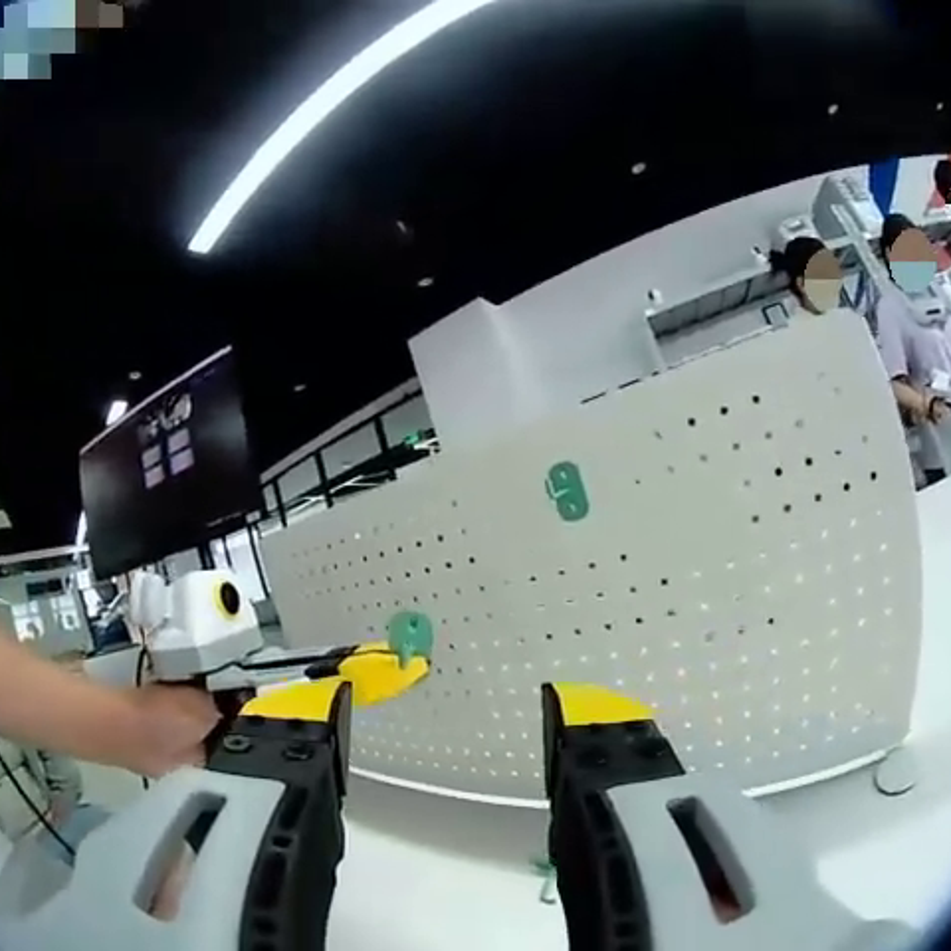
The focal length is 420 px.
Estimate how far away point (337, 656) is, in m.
0.234
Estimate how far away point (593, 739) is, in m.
0.069
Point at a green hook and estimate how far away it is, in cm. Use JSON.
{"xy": [411, 634], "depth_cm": 22.6}
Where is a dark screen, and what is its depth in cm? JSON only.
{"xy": [167, 466], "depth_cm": 73.8}
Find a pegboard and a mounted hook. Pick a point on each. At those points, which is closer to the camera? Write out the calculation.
Pegboard: at (732, 575), depth ≈ 23.7 cm
Mounted hook: at (567, 488), depth ≈ 30.5 cm
Compare the depths: 23.7 < 30.5
Answer: pegboard
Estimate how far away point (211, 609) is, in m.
0.226
